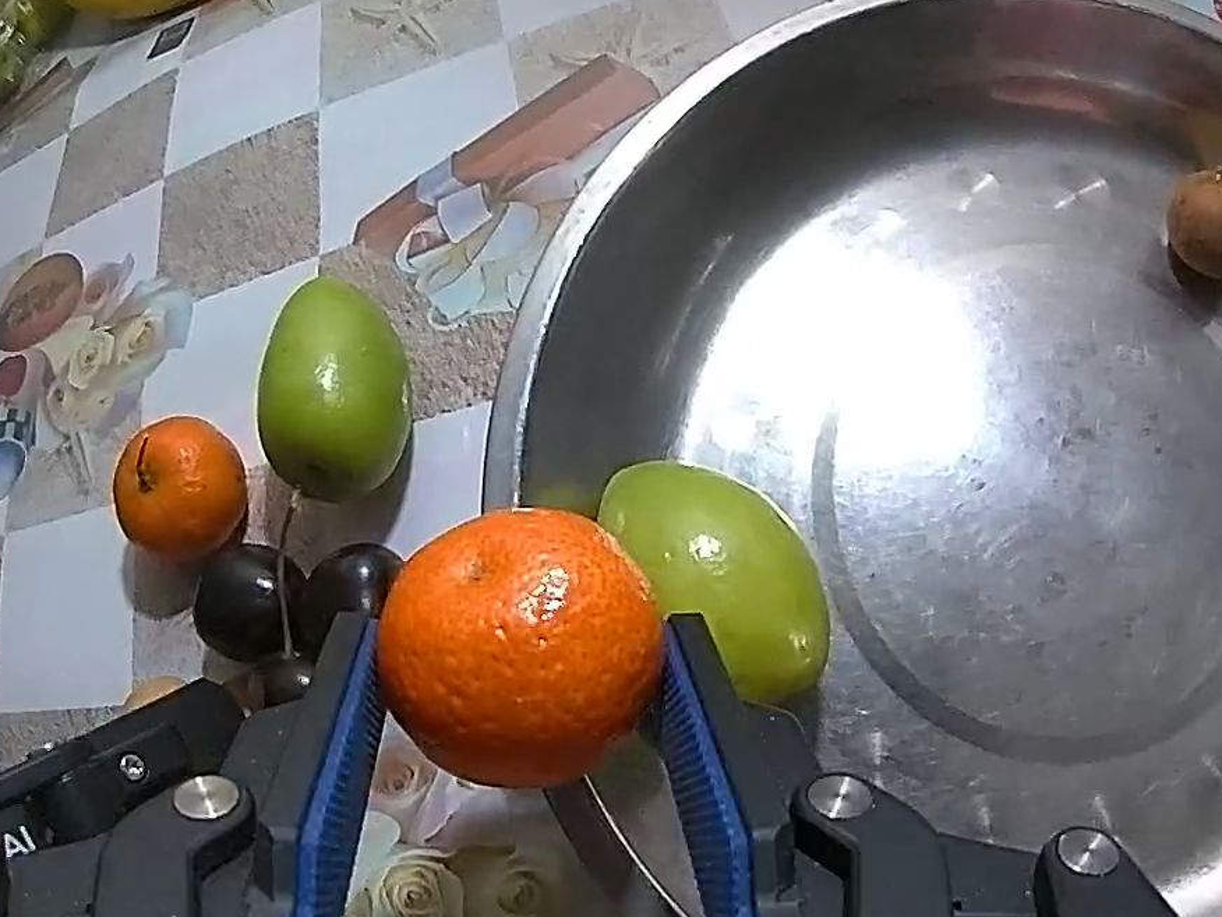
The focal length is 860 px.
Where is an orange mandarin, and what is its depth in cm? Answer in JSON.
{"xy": [521, 642], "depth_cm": 10.2}
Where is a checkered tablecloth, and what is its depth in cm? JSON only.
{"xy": [236, 186], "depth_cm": 27.1}
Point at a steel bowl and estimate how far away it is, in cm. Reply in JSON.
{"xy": [1141, 577], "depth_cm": 13.8}
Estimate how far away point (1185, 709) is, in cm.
12.4
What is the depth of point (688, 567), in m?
0.140
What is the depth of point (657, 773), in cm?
14.5
